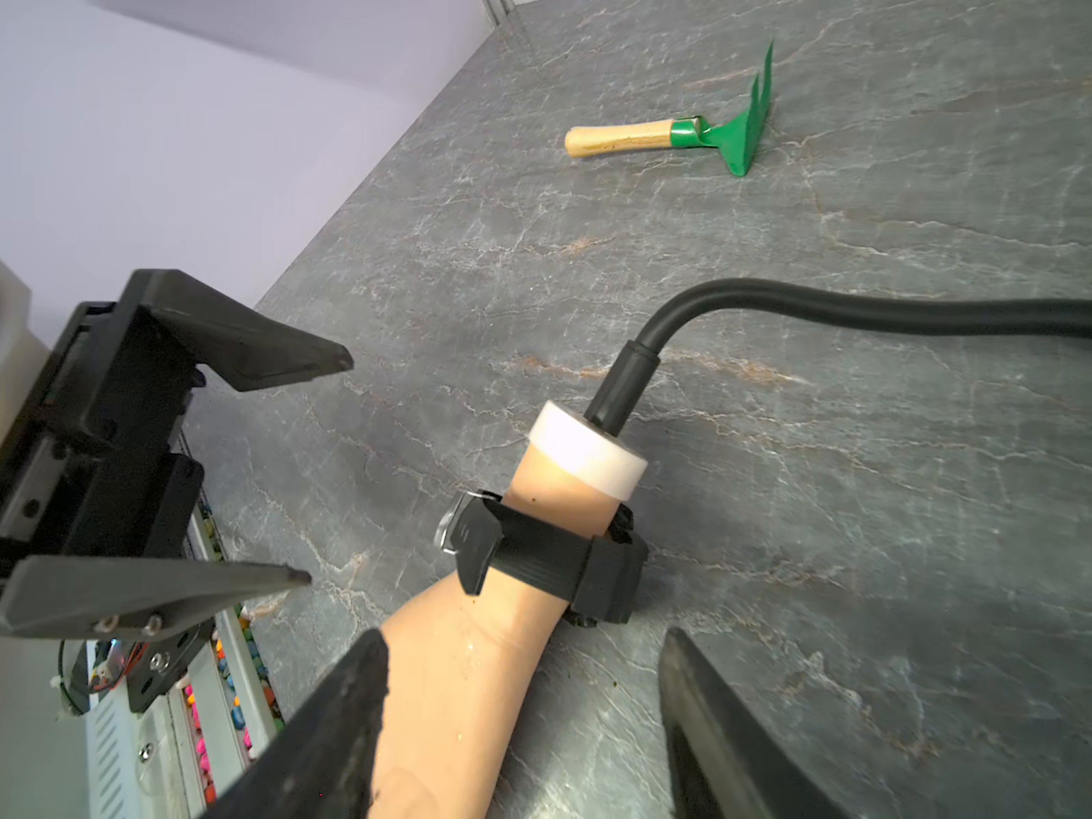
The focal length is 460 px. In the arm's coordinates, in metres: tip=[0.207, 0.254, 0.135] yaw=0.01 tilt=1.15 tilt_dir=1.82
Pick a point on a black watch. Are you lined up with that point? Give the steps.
Black watch: pixel (584, 570)
Where the gripper would land if it went straight down: (662, 706)
Gap right in the image ≈ -0.010 m
Gap up in the image ≈ 0.037 m
Image right, in the arm's axes = (cos(yaw), sin(yaw)) = (cos(0.01), sin(0.01)) = (1.000, 0.010)
Image up, in the arm's axes = (-sin(yaw), cos(yaw)) = (-0.010, 1.000)
Move = gap right × image right + gap up × image up = -0.010 × (1.000, 0.010) + 0.037 × (-0.010, 1.000) = (-0.010, 0.037) m
Goal = tip + move = (0.207, 0.254) + (-0.010, 0.037) = (0.197, 0.291) m
Length of the move = √((-0.010)² + 0.037²) = 0.038 m
Lined up (within 0.02 m)? 0.038 ≥ 0.02, so no
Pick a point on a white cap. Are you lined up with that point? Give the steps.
White cap: pixel (570, 441)
Where the gripper would land if it went straight down: (662, 706)
Gap right in the image ≈ -0.003 m
Gap up in the image ≈ 0.075 m
Image right, in the arm's axes = (cos(yaw), sin(yaw)) = (cos(0.01), sin(0.01)) = (1.000, 0.010)
Image up, in the arm's axes = (-sin(yaw), cos(yaw)) = (-0.010, 1.000)
Move = gap right × image right + gap up × image up = -0.003 × (1.000, 0.010) + 0.075 × (-0.010, 1.000) = (-0.004, 0.075) m
Goal = tip + move = (0.207, 0.254) + (-0.004, 0.075) = (0.203, 0.329) m
Length of the move = √((-0.004)² + 0.075²) = 0.075 m
Lined up (within 0.02 m)? 0.075 ≥ 0.02, so no
